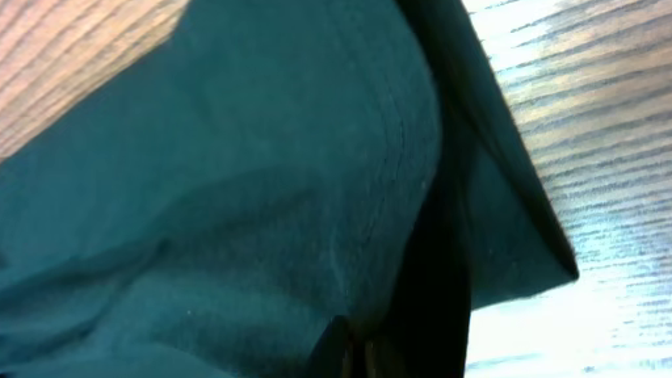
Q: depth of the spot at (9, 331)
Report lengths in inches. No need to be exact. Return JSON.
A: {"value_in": 12}
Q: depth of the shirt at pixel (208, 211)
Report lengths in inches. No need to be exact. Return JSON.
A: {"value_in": 8}
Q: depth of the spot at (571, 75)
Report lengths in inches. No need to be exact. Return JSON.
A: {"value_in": 5}
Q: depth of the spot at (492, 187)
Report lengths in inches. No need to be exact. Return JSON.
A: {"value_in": 6}
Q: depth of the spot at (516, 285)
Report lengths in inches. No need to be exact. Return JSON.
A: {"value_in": 6}
